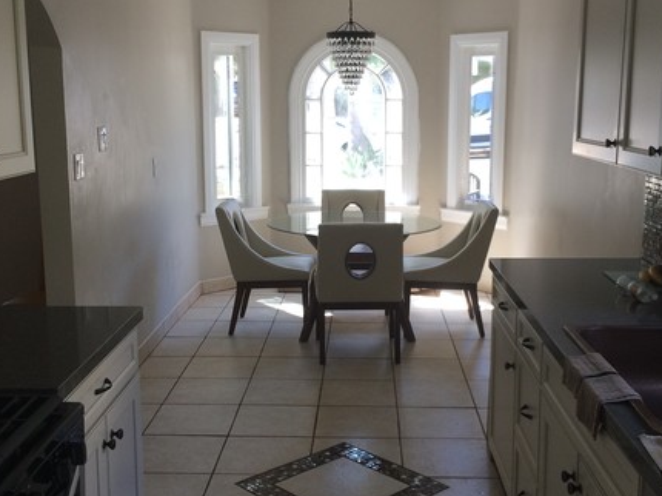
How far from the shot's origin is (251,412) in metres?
4.11

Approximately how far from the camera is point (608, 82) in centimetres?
289

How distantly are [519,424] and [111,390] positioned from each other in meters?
1.34

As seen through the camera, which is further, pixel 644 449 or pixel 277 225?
pixel 277 225

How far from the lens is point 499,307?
3222mm

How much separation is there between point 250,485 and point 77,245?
1408mm

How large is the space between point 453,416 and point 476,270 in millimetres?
1456

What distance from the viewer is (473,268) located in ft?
17.4

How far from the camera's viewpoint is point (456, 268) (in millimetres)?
5287

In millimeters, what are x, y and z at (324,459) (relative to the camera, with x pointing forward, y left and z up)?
(3572, 29, -893)

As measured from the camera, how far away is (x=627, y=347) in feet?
7.70

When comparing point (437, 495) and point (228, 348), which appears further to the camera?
point (228, 348)

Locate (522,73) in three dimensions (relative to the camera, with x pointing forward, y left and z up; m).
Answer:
(5.93, -1.35, 1.23)

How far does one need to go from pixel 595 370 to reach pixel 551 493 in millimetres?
541

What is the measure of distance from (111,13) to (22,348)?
2671 millimetres

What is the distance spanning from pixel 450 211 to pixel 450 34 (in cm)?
138

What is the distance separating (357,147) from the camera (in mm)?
7005

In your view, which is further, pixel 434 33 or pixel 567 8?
pixel 434 33

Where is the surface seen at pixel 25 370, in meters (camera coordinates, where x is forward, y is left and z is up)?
(2.10, 0.75, -0.30)

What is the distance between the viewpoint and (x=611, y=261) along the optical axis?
344 cm

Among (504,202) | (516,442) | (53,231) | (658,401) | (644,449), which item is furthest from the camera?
(504,202)

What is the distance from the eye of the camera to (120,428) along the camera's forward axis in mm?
2421

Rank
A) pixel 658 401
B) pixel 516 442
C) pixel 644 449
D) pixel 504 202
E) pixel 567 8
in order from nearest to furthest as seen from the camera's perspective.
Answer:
pixel 644 449, pixel 658 401, pixel 516 442, pixel 567 8, pixel 504 202
